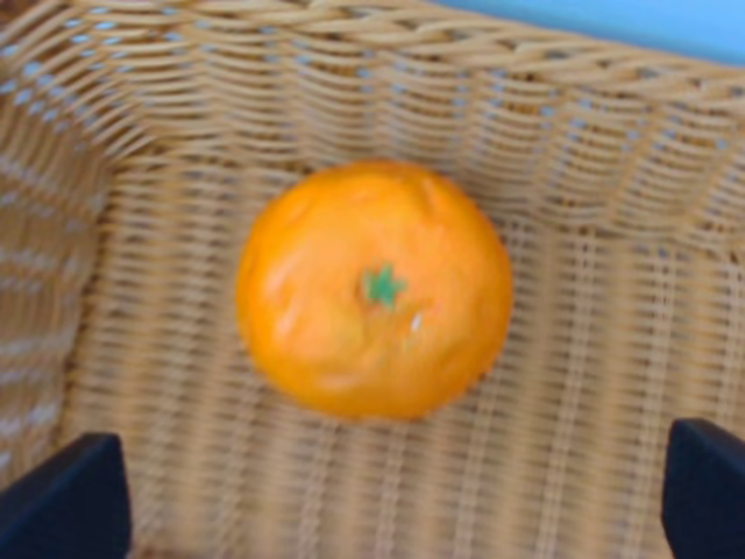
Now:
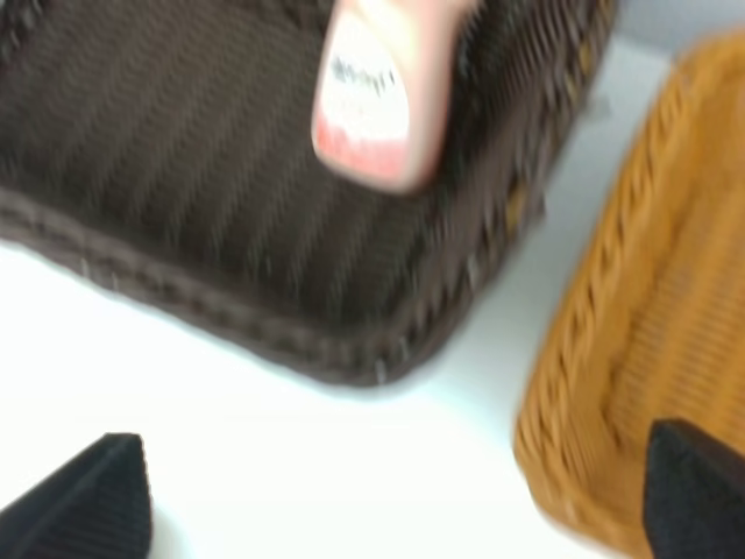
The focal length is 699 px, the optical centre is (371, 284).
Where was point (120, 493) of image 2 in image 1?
on the gripper
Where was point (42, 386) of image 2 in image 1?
out of view
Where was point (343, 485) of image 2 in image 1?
out of view
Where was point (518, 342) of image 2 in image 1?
out of view
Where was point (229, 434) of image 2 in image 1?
out of view
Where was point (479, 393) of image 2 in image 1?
out of view
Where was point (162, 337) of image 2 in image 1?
out of view
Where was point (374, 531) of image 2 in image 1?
out of view
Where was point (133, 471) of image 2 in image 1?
on the gripper
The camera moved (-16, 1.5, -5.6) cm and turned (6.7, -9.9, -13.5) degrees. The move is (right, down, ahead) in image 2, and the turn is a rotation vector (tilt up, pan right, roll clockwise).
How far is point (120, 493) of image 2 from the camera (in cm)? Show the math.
Match in image 1: it moves with the camera, so can't triangulate
Estimated depth ≈ 10.8 cm
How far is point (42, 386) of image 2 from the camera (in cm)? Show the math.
Match in image 1: out of view, so can't triangulate
Estimated depth ≈ 30.9 cm
